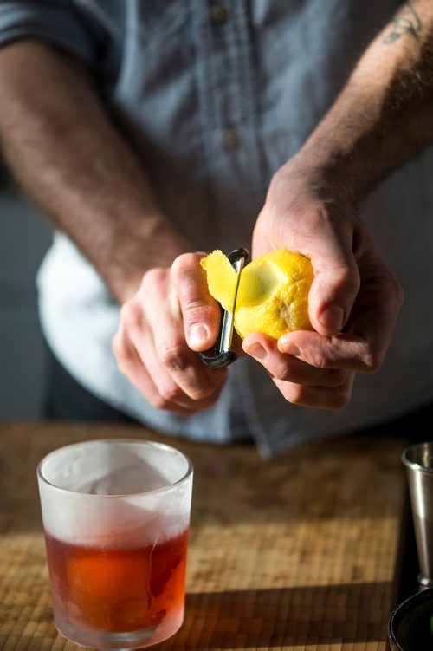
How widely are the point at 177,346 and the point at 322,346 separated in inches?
4.8

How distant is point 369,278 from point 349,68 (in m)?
0.28

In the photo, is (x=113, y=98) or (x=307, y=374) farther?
(x=113, y=98)

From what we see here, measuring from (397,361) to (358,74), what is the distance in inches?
16.0

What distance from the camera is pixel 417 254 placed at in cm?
101

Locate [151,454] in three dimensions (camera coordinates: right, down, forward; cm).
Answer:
(-5, 10, 66)

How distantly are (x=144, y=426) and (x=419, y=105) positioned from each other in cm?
55

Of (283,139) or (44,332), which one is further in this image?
(44,332)

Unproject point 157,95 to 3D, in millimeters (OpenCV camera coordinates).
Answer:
(-69, -266, 976)

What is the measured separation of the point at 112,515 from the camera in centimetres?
59

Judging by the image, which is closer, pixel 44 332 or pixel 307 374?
pixel 307 374

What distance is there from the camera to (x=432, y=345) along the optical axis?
3.41 ft

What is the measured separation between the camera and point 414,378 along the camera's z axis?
3.36 feet

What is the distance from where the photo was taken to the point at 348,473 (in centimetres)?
95

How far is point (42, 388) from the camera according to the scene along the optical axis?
2105 millimetres

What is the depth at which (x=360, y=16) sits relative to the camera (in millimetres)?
884

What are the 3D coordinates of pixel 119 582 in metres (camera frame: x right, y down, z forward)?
(-0.07, 0.18, 0.59)

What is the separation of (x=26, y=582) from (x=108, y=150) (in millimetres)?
466

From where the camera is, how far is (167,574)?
61cm

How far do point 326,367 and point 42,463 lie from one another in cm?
24

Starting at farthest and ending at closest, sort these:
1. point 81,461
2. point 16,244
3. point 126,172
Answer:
point 16,244, point 126,172, point 81,461

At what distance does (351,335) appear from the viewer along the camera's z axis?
0.55m

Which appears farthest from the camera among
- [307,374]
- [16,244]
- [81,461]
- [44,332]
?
[16,244]
